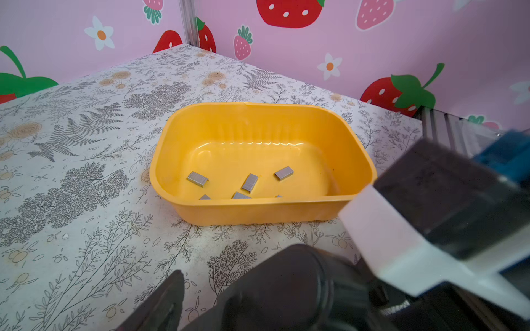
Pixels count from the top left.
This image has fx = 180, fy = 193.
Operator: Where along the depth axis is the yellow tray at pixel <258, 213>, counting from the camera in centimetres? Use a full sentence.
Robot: The z-distance from the camera to the yellow tray is 19.5 centimeters.
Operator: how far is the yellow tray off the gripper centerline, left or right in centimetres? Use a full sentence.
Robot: The sideways correction needed to align the end effector with the yellow tray is 0.3 centimeters right.
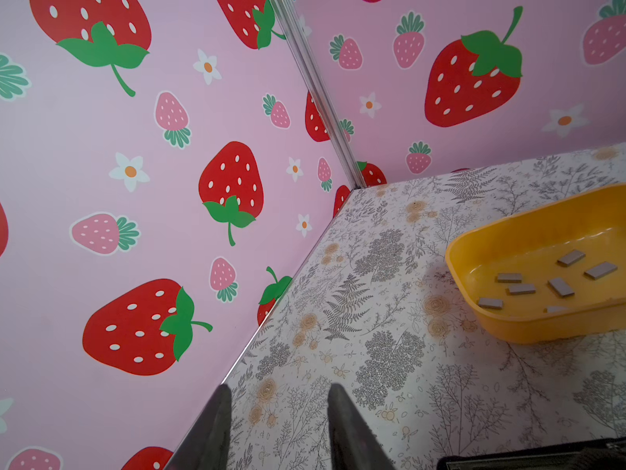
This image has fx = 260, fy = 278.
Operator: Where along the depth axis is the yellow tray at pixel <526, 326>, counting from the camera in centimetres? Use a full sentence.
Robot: The z-distance from the camera to the yellow tray is 29.6 centimeters.
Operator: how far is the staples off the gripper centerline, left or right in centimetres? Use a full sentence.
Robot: The sideways correction needed to align the end effector with the staples is 37.1 centimeters right.
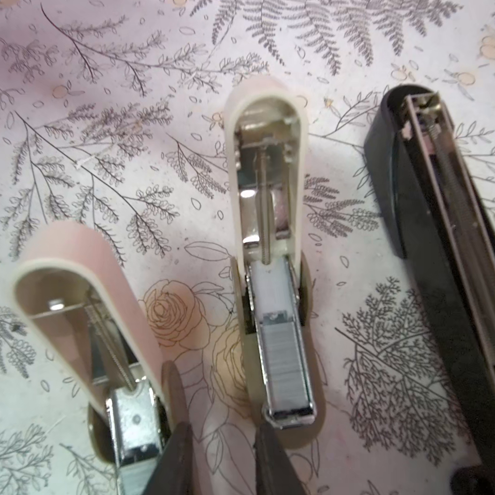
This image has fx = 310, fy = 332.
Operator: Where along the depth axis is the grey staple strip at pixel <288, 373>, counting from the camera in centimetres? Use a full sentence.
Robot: The z-distance from the camera to the grey staple strip at pixel <288, 373> is 10.8 centimeters.
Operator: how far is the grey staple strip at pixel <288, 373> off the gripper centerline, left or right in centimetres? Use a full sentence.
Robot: The sideways correction needed to align the end effector with the grey staple strip at pixel <288, 373> is 2.3 centimeters right.
